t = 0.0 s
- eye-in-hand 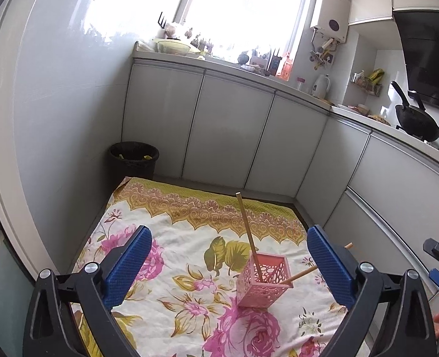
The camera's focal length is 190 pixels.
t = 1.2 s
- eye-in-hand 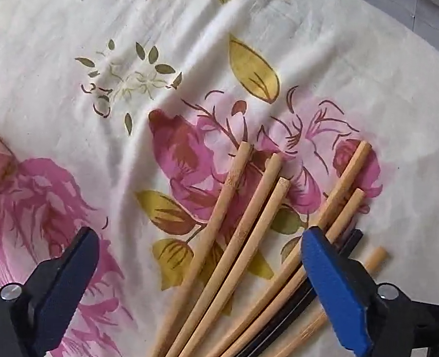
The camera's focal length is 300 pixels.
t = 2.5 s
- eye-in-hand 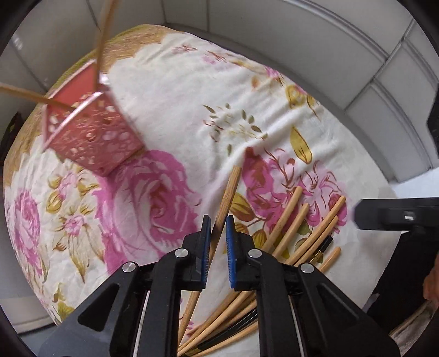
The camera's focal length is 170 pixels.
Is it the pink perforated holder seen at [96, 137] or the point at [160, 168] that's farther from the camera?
point at [160, 168]
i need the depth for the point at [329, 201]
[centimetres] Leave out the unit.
15.4
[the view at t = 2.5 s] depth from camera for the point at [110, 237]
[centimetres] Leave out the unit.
14.4
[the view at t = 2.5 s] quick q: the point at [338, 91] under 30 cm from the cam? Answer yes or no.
No.
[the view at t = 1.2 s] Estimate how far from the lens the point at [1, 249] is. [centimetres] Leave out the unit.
18.6
